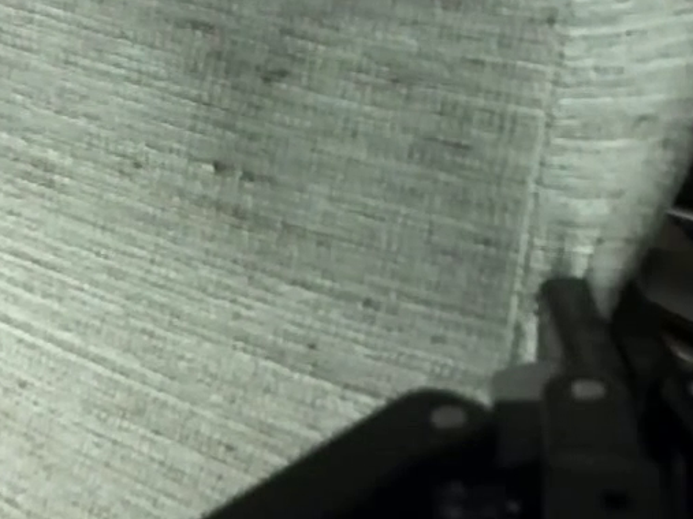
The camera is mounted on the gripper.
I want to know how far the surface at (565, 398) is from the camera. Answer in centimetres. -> 12.5 centimetres
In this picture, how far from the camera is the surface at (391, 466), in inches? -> 4.4 inches
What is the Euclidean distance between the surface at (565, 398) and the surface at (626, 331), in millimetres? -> 25 millimetres
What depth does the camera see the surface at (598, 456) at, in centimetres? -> 10.5 centimetres
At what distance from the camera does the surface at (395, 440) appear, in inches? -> 4.6 inches
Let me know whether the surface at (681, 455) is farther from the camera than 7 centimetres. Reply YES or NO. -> YES
